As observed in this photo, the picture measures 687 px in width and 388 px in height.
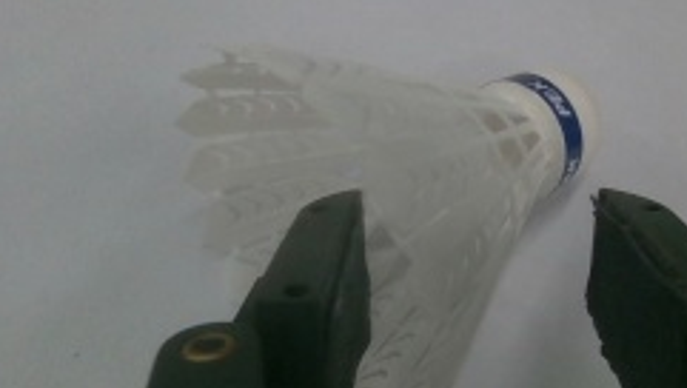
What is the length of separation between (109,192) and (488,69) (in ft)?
0.29

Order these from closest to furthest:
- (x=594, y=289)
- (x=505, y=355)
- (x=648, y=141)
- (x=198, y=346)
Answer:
(x=198, y=346) → (x=594, y=289) → (x=505, y=355) → (x=648, y=141)

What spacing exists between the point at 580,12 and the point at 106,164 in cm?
12.2

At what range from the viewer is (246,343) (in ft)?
0.22

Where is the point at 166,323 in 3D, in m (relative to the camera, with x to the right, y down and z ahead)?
(-0.032, 0.024, 0.120)

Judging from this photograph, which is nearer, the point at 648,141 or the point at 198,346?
the point at 198,346

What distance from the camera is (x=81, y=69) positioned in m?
0.14

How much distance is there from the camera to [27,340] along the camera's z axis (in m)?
0.12

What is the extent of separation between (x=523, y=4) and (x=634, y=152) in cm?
4.8

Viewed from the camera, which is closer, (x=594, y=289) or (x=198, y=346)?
(x=198, y=346)

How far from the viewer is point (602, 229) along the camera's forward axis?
8.7cm

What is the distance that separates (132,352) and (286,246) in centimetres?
5.3

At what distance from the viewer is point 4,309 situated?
0.12 m

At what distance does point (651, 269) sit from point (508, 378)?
2.24 inches

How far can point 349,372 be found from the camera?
0.08 m

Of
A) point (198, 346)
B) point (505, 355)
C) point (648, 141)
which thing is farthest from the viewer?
point (648, 141)

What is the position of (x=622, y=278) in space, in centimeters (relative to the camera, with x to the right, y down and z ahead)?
(3.8, 1.2, 8.1)

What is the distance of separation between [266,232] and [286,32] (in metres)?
0.05

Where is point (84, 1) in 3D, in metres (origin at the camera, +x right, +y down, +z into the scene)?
(-0.056, -0.042, 0.143)

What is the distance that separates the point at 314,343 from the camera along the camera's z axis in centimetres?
6.8

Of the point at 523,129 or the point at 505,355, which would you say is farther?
the point at 505,355

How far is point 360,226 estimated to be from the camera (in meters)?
0.09

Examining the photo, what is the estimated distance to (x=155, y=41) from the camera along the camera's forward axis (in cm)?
14.2
